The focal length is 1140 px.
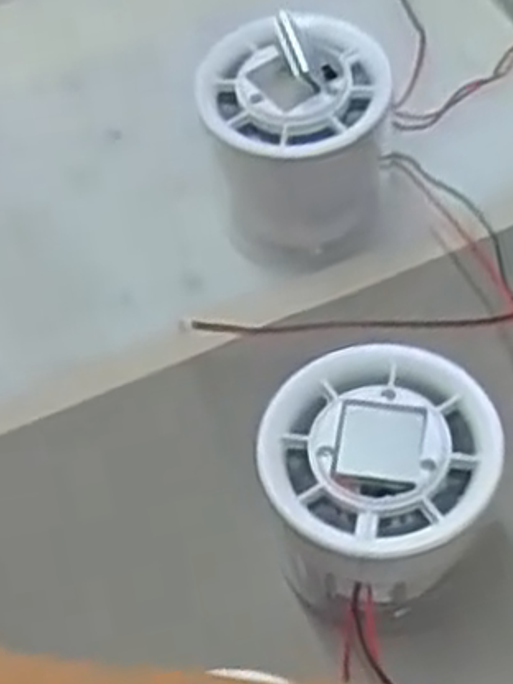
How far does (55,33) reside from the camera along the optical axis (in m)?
0.452

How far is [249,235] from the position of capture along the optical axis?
0.381m

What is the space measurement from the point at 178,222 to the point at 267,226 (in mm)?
31

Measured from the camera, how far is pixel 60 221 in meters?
0.401

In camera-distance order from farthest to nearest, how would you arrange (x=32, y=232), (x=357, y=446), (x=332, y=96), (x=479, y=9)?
(x=479, y=9) → (x=32, y=232) → (x=332, y=96) → (x=357, y=446)

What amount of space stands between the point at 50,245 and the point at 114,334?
47mm

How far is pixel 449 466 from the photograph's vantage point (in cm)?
26.9

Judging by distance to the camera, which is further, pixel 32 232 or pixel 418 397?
pixel 32 232

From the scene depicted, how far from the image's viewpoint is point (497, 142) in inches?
16.32

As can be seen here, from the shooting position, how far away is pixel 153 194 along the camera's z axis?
1.315ft

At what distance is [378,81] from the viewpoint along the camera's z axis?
0.350 m

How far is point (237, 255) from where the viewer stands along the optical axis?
0.380 metres

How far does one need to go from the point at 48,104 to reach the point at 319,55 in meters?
0.122

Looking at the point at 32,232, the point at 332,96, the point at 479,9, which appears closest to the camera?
the point at 332,96

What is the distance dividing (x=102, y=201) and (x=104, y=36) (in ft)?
0.255

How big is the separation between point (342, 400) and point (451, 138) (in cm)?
16.1

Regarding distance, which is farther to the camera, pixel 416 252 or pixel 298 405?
pixel 416 252

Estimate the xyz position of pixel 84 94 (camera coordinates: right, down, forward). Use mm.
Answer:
(-62, -88, 433)

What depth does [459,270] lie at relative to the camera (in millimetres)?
373

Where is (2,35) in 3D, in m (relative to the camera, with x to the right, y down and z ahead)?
(-0.096, -0.114, 0.458)

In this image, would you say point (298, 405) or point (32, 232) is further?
point (32, 232)

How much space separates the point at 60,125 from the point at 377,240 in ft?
0.416

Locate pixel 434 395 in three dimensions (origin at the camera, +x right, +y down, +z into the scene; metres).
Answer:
(0.044, 0.013, 0.279)
